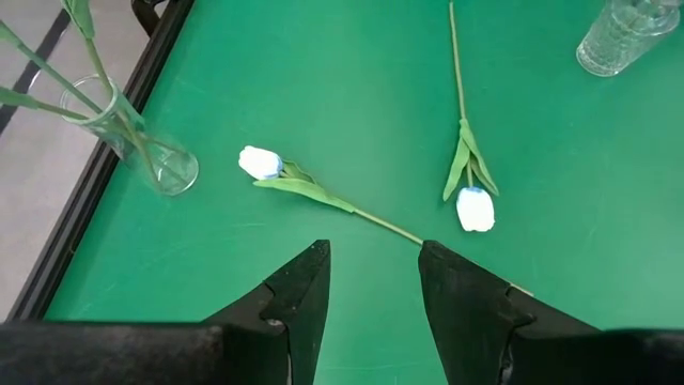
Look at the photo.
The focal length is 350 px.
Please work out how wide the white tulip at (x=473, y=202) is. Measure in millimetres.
roughly 38 mm
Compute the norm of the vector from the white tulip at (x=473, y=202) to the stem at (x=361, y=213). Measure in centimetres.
roughly 12.1 cm
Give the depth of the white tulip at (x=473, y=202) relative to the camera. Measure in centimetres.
roughly 36.8 cm
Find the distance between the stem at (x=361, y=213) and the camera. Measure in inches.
roughly 15.2 in
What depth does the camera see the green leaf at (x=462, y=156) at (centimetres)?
roughly 40.2 cm
